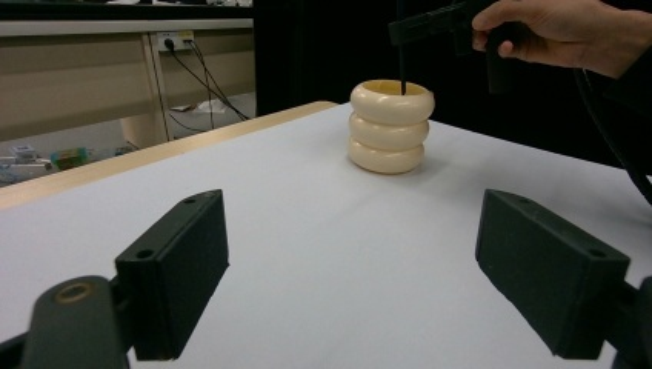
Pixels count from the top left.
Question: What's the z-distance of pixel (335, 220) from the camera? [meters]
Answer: 0.335 m, roughly.

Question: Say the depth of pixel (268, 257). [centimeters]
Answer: It's roughly 28.2 cm from the lens.

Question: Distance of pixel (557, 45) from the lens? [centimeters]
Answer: Looks like 32.3 cm.

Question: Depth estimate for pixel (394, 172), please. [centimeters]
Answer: Close to 41.8 cm.

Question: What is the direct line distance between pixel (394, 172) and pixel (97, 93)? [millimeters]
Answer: 1356 mm

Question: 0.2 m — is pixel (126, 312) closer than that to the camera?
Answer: yes

